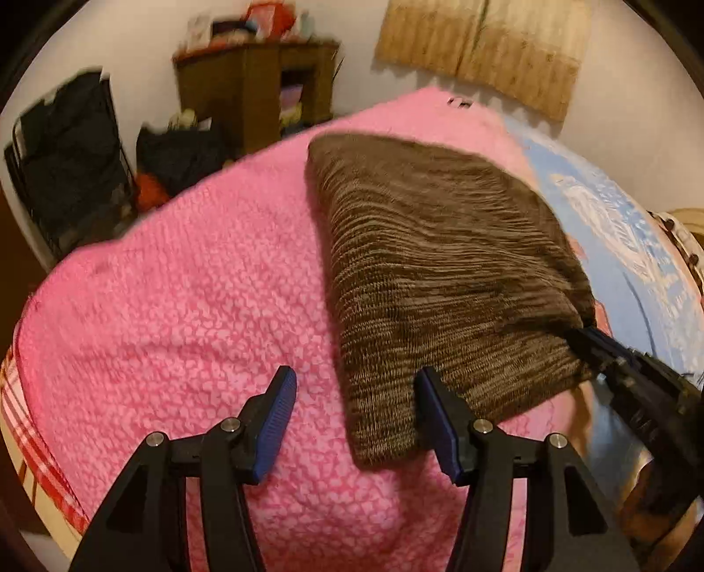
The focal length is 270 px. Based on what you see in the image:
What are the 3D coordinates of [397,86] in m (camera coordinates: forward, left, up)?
(1.512, -0.323, 1.596)

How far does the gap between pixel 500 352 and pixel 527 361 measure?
0.022 m

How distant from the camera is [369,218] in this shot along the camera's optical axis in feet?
0.417

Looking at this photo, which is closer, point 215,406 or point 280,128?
point 215,406

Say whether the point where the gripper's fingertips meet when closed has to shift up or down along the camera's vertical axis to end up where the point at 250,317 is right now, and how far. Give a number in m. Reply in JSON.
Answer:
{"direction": "up", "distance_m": 0.028}

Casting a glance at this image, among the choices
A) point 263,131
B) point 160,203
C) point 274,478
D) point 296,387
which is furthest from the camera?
point 263,131

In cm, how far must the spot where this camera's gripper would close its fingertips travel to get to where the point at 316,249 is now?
7.3

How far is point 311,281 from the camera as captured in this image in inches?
5.49

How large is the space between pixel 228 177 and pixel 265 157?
5.2 centimetres

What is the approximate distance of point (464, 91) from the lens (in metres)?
1.366

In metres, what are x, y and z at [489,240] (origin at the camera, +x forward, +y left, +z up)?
(0.147, -0.082, 0.037)

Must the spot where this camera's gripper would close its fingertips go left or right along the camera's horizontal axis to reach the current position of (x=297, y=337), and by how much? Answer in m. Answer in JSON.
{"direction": "left", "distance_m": 0.025}

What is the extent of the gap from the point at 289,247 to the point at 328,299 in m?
0.043

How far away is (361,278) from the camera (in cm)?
11.3

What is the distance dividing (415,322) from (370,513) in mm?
82

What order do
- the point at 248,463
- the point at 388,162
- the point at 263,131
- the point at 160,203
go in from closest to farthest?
the point at 248,463 < the point at 388,162 < the point at 160,203 < the point at 263,131

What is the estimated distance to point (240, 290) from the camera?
0.130m

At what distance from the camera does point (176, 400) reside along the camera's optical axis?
94 millimetres

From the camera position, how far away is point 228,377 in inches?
4.12

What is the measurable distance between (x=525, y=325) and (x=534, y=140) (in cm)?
81.3

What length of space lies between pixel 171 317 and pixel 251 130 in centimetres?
147.5

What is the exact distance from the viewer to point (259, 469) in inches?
2.49

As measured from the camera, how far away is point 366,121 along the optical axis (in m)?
0.321

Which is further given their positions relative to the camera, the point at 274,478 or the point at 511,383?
the point at 511,383

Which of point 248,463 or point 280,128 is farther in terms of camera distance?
point 280,128

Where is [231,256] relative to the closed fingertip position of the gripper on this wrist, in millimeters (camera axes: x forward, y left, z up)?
(13, 71, 61)

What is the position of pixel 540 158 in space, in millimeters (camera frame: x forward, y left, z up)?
(409, -393, 304)
